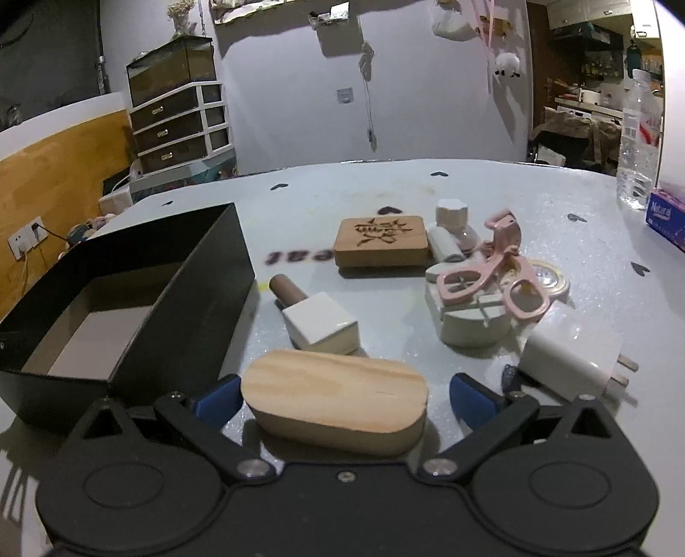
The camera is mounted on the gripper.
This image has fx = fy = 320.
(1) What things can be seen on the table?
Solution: There are wooden blocks, an open box, scissors, a plug adapter, a plastic bottle and some other small items.
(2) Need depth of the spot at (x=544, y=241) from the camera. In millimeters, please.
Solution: 268 millimeters
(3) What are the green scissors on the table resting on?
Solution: The scissors are pink rather than green, and they rest on a white object.
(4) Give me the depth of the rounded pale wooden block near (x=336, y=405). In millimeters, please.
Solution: 115 millimeters
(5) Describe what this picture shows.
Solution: A gripper is positioned around a piece of wood on a cluttered table, with a small drawer unit and a plain wall in the background.
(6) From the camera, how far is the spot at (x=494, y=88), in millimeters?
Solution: 847 millimeters
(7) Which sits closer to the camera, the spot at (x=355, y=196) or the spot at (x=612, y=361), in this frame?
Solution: The spot at (x=612, y=361)
